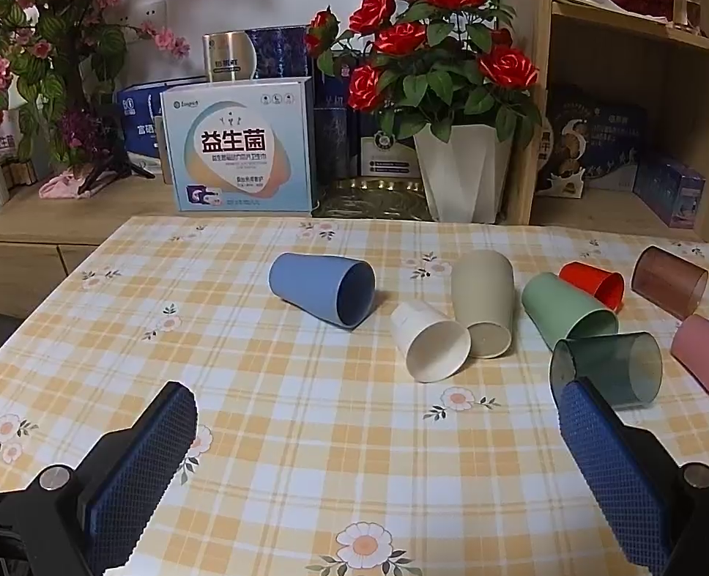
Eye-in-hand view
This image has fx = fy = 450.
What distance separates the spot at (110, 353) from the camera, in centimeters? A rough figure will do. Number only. 45
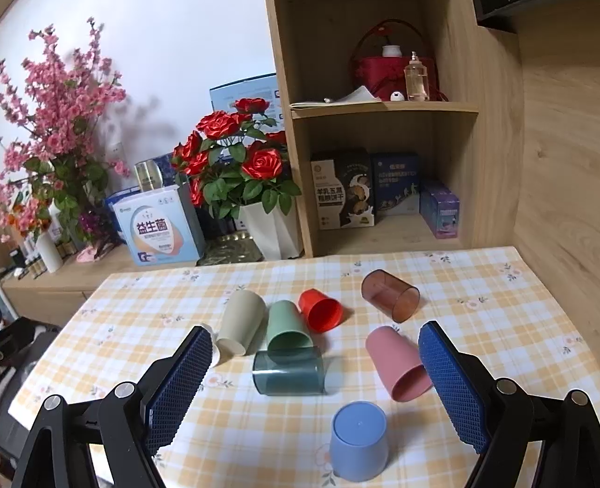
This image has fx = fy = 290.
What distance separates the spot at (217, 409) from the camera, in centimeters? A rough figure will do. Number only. 37
